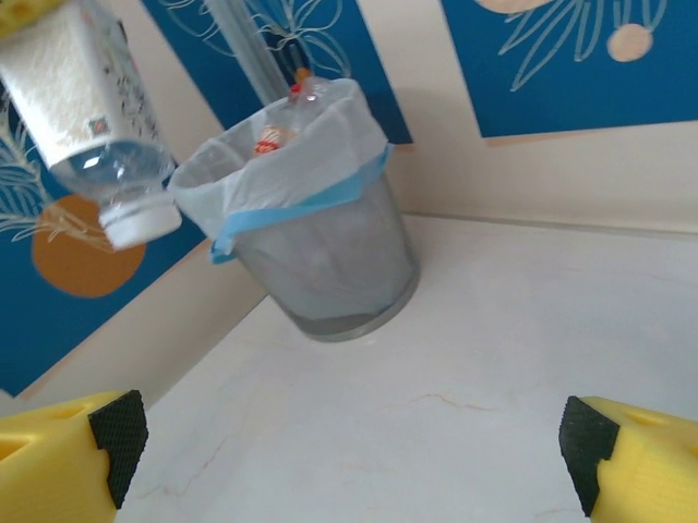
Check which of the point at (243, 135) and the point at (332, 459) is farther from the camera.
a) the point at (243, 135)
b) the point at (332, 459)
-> a) the point at (243, 135)
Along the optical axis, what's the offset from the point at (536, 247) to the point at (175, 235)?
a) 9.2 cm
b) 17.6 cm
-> b) 17.6 cm
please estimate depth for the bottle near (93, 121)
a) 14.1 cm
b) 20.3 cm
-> b) 20.3 cm
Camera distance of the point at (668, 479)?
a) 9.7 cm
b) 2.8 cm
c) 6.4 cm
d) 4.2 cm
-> c) 6.4 cm
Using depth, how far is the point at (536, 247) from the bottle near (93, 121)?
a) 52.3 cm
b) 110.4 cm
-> a) 52.3 cm
